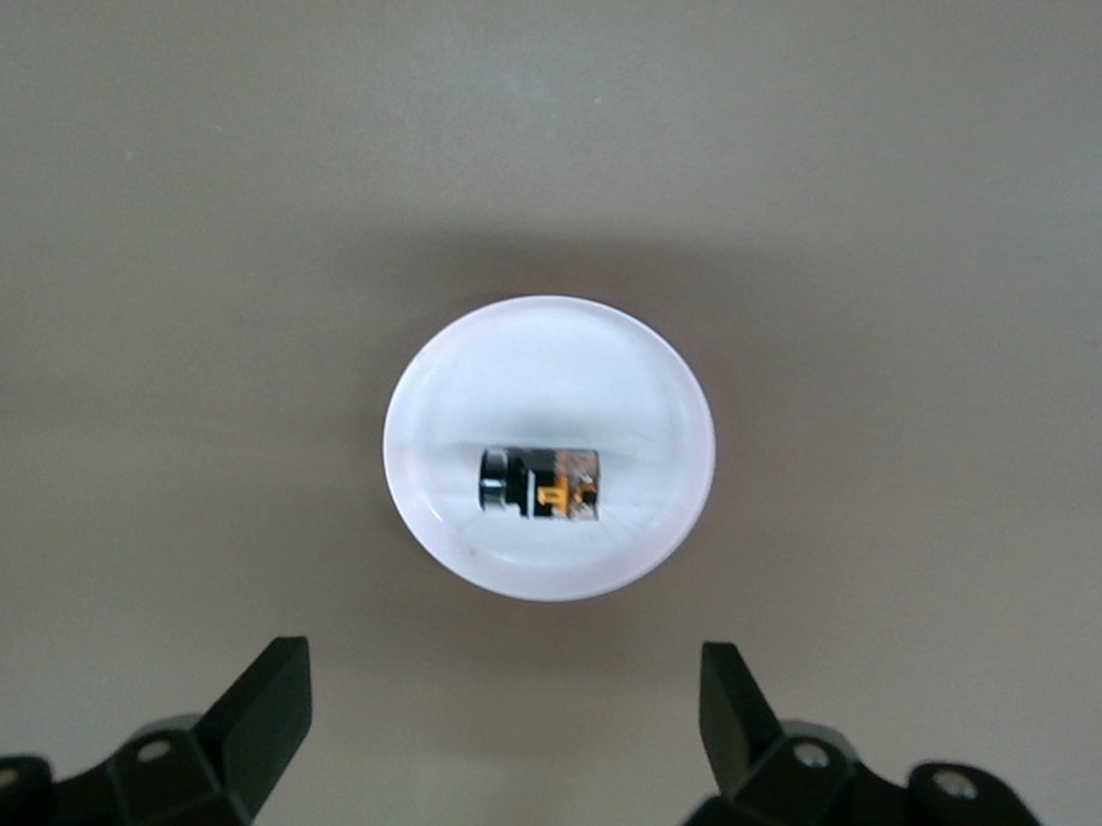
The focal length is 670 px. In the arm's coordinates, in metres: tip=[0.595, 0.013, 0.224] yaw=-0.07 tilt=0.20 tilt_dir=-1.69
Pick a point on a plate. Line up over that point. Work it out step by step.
Plate: pixel (551, 372)
Spot straight below the gripper: (536, 397)
Offset right in the picture ≈ 0.009 m
Offset up in the picture ≈ 0.015 m
Picture right, in the arm's axes = (cos(yaw), sin(yaw)) = (cos(-0.07), sin(-0.07)) = (0.998, -0.070)
Picture up, in the arm's axes = (-sin(yaw), cos(yaw)) = (0.070, 0.998)
Move = offset right × picture right + offset up × picture up = 0.009 × (0.998, -0.070) + 0.015 × (0.070, 0.998) = (0.010, 0.014) m
Goal = tip + move = (0.595, 0.013) + (0.010, 0.014) = (0.605, 0.027) m
Distance to move = √(0.010² + 0.014²) = 0.017 m
Lined up to begin with (within 0.02 m)? 0.017 < 0.02, so yes
